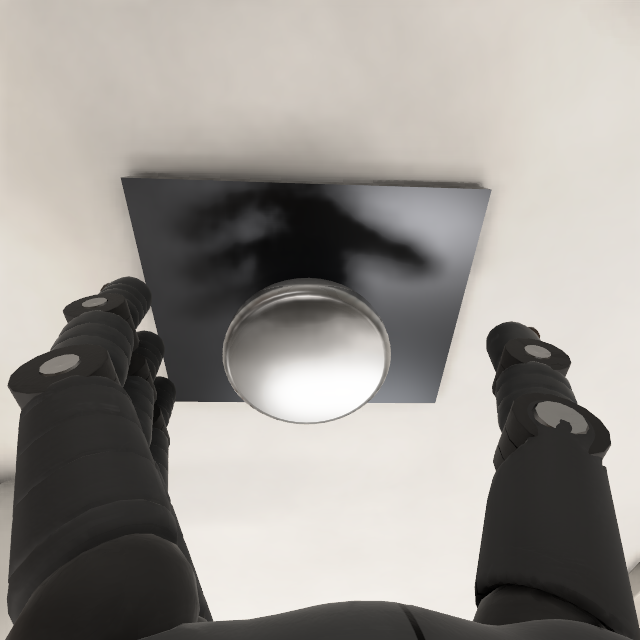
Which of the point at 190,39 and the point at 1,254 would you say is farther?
the point at 1,254

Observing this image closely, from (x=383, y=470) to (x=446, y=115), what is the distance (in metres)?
0.26

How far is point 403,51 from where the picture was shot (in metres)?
0.14

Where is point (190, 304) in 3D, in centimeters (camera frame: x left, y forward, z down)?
(7.4, 18.8, -0.9)

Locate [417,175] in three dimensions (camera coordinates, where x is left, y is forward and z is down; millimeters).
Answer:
(-50, 168, -74)

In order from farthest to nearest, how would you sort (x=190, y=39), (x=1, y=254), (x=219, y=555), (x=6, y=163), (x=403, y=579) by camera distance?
(x=403, y=579), (x=219, y=555), (x=1, y=254), (x=6, y=163), (x=190, y=39)

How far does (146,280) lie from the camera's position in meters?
0.18

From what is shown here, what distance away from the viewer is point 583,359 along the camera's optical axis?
0.23m

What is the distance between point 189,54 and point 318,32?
57mm

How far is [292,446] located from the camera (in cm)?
26.0

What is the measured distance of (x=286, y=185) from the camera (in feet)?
0.52

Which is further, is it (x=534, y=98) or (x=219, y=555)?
(x=219, y=555)

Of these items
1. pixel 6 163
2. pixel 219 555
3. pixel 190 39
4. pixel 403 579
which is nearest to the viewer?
pixel 190 39

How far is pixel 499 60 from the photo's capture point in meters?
0.15

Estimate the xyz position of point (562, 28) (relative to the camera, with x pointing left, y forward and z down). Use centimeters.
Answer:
(-10.5, 14.1, -12.6)

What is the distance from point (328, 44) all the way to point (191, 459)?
0.930 ft

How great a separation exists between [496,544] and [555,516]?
0.01m

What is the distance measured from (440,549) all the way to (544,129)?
1.236 ft

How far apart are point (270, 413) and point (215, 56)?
16.2 centimetres

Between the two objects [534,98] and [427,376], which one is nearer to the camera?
[534,98]

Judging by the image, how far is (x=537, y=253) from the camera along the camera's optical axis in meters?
0.19

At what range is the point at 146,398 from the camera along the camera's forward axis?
0.10 m

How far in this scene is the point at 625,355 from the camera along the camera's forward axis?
0.741 feet
